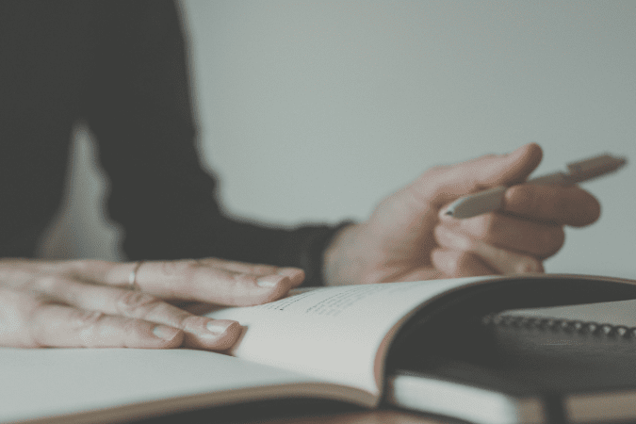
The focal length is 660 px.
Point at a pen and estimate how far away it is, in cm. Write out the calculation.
Location: (554, 178)
Endpoints: (447, 212), (624, 157)
Size in the image = √((624 − 447)² + (212 − 157)²) = 185 px
True size ≈ 8.8 cm
Depth = focal length × true size / size in the image = 660 × 8.8 / 185 = 31.4 cm
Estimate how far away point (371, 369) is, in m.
0.184
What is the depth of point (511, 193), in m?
0.304
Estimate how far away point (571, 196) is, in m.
0.309
